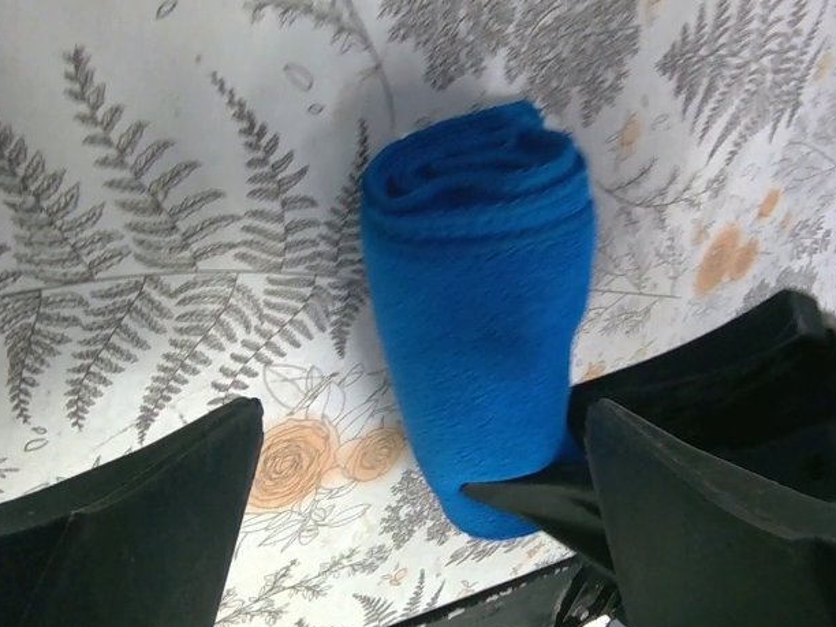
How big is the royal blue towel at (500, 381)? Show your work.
True span ≈ 15.5 cm
Endpoints: (461, 116), (523, 533)
Apparent span = √((523 - 461)² + (533 - 116)²) = 422 px
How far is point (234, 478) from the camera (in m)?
0.13
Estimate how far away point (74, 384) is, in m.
0.15
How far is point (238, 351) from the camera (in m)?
0.17
